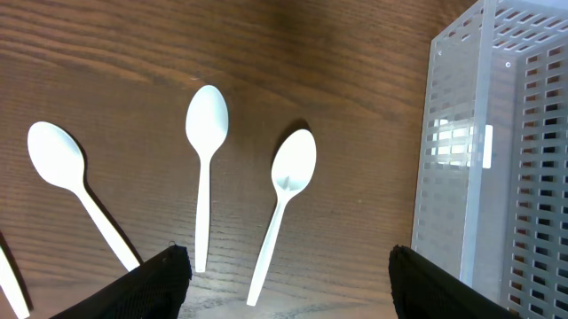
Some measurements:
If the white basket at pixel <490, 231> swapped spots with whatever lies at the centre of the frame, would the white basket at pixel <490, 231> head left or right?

Left

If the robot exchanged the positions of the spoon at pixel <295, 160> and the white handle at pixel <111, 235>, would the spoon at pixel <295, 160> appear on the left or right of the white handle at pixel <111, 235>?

Left

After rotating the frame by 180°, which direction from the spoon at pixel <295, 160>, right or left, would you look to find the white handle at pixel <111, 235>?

Right

